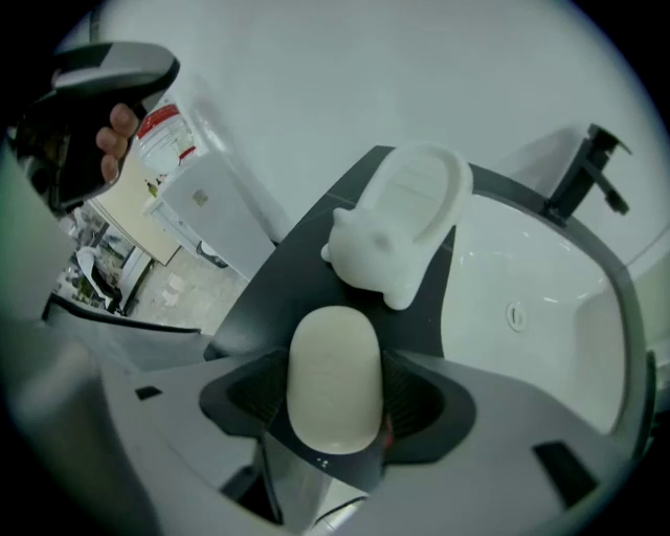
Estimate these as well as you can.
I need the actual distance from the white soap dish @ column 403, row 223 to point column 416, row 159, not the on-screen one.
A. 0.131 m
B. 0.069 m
B. 0.069 m
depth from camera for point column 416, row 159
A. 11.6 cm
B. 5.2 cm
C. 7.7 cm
A. 11.6 cm
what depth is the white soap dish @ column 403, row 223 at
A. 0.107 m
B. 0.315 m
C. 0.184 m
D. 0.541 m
A. 0.107 m
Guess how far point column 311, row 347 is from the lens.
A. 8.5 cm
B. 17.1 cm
A. 8.5 cm
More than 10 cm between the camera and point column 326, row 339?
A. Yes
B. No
B. No
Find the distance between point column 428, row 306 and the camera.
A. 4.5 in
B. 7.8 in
A. 4.5 in
